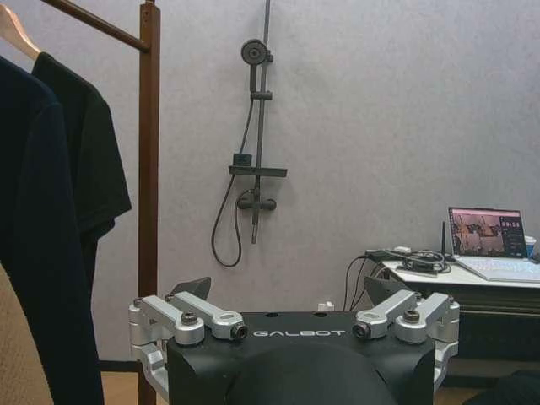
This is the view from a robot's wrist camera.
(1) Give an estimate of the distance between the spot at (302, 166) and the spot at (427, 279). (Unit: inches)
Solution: Best guess: 30.5 inches.
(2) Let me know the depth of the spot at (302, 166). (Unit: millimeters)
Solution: Somewhere near 1666 millimeters.
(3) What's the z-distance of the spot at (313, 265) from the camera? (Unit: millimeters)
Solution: 1712 millimeters.
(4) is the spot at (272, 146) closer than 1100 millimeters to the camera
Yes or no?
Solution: No
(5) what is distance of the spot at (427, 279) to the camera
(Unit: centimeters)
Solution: Approximately 120.7 centimeters.
